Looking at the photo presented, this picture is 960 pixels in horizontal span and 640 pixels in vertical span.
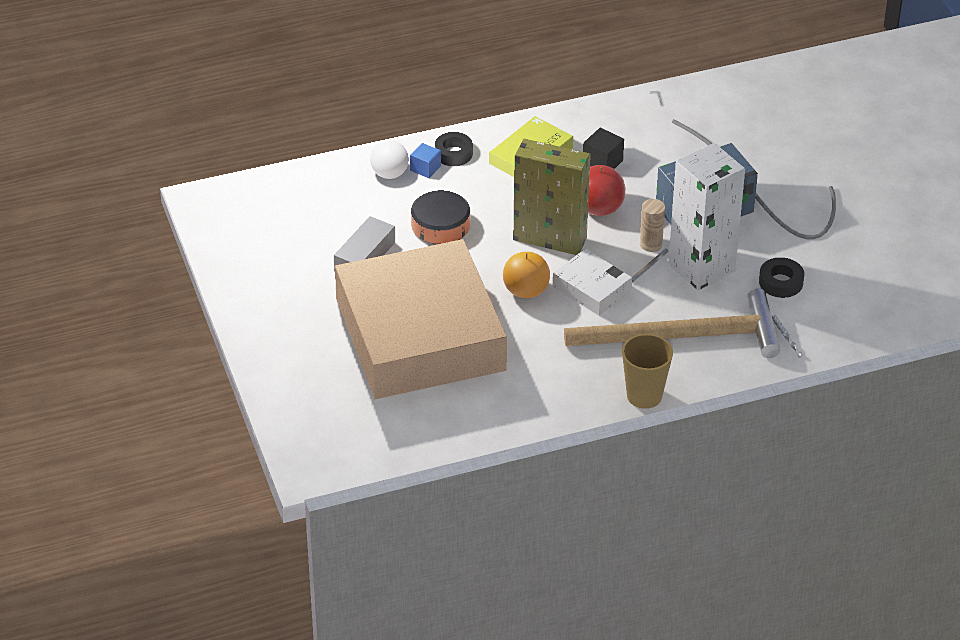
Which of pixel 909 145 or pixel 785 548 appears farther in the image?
pixel 909 145

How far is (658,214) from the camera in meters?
3.73

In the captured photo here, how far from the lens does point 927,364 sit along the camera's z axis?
10.999 feet

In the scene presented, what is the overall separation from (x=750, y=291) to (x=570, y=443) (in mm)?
558

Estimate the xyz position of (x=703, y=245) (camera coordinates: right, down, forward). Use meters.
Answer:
(0.308, -0.103, 3.663)

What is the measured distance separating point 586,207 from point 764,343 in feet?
1.09

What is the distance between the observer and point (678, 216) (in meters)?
3.68

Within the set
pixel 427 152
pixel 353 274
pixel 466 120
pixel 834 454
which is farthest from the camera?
pixel 466 120

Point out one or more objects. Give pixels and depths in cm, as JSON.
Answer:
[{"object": "box", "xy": [592, 281], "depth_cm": 369.6}]

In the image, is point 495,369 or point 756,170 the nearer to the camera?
point 495,369

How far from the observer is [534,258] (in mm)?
3681

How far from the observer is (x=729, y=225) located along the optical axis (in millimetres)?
3673

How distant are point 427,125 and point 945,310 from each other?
1759mm

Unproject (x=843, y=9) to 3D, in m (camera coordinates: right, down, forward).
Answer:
(0.754, -0.644, 5.511)

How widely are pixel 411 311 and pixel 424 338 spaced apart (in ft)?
0.18

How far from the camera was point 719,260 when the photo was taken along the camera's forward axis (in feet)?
12.17

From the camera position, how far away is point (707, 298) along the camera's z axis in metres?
3.71

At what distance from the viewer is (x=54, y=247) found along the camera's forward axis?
4.99m
